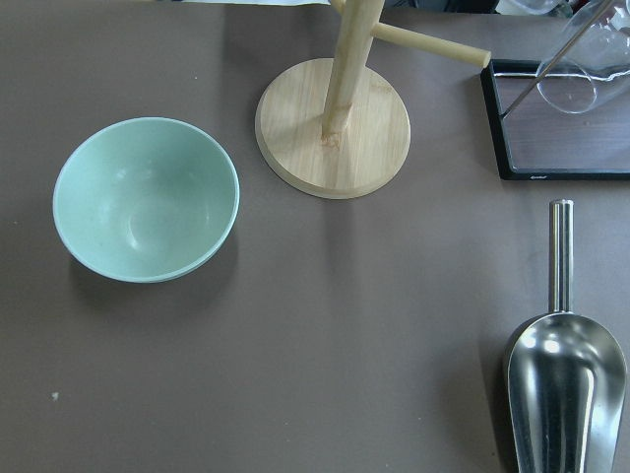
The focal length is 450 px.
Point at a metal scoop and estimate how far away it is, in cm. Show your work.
Position in the image: (565, 365)
Opposite edges: (513, 336), (611, 336)
Size in pixels = 611 - 513 = 98 px
Actual size ≈ 7.6 cm
Distance = focal length * actual size / size in pixels = 450 * 7.6 / 98 = 34.9 cm
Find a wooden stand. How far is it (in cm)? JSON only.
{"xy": [333, 132], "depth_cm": 42.3}
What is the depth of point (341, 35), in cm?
32.2
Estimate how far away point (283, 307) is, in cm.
37.9
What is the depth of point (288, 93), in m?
0.436
